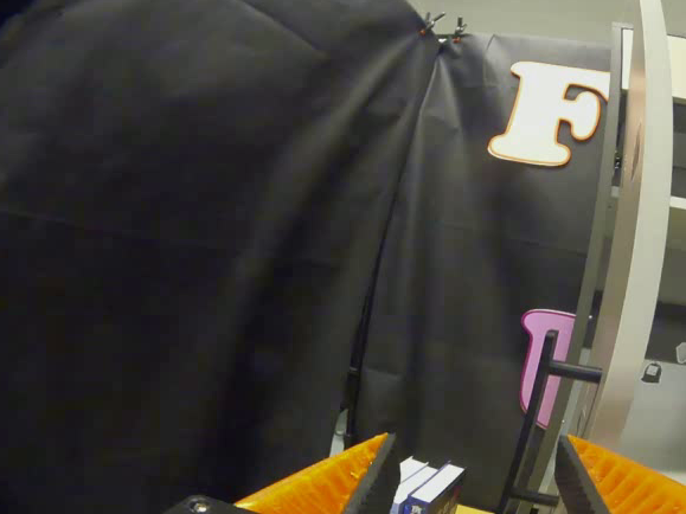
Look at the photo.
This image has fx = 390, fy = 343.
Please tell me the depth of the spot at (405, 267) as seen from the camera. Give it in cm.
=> 70.1 cm
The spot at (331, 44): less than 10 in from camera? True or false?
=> false
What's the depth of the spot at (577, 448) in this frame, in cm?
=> 10.1 cm
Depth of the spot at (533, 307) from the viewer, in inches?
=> 24.9 in
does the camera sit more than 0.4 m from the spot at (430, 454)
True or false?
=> true
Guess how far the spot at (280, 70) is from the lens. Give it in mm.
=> 480 mm
